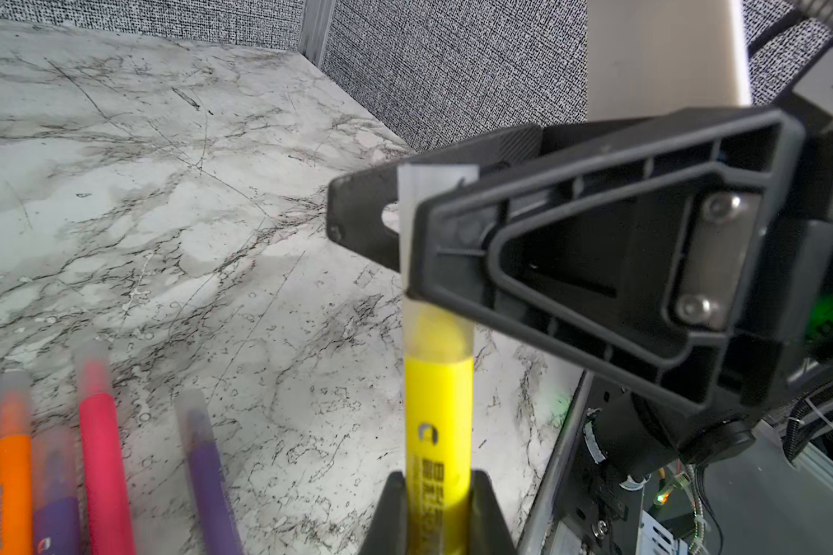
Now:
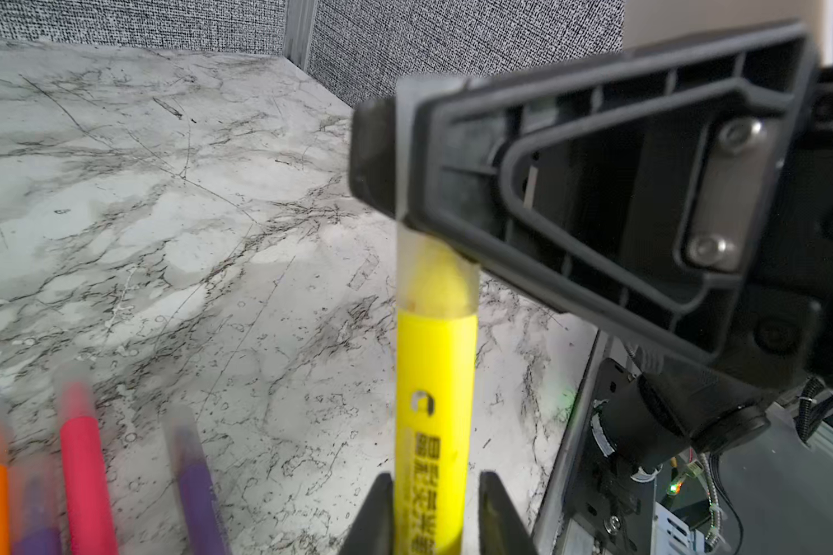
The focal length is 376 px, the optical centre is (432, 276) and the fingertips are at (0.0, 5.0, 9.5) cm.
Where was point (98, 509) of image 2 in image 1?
[114, 484]
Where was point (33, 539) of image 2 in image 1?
[53, 507]
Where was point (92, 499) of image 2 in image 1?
[109, 474]
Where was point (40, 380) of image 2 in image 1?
[61, 357]
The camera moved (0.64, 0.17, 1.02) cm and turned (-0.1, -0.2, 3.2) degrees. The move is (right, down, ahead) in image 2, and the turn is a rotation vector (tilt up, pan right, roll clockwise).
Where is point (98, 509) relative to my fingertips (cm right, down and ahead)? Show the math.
Match in image 1: (114, 484)
Lens distortion: small
Without the rotation = (114, 484) rotated by (0.1, 0.2, -3.2) degrees = (129, 500)
Parallax in x = 129 - 98 = 31 px
Pixels from centre = 129 - 432 = -303 px
Depth = (focal length * move right - pixels from centre * move ahead) / parallax = (376 * 0.64 - (-303) * 1.02) / 31 = (240.64 - (-309.06)) / 31 = 549.7 / 31 = 17.7 cm
Right of the camera ~ -15.8 cm
Down from the camera ~ 10.3 cm
Offset = (right, down, depth) - fingertips = (-15.8, 10.3, 17.7) - (0.0, 5.0, 9.5) = (-15.8, 5.3, 8.2) cm
Would closing now pinch that exact spot? no
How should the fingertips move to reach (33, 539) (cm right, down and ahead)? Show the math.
Match in image 1: (53, 507)
Lens distortion: small
Without the rotation = (53, 507) rotated by (0.1, 0.2, -3.2) degrees = (69, 526)
Parallax in x = 69 - 33 = 36 px
Pixels from centre = 69 - 432 = -363 px
Depth = (focal length * move right - pixels from centre * move ahead) / parallax = (376 * 0.64 - (-363) * 1.02) / 36 = (240.64 - (-370.26)) / 36 = 610.9 / 36 = 17.0 cm
Right of the camera ~ -18.2 cm
Down from the camera ~ 11.1 cm
Offset = (right, down, depth) - fingertips = (-18.2, 11.1, 17.0) - (0.0, 5.0, 9.5) = (-18.2, 6.1, 7.5) cm
Would closing now pinch that exact spot? no
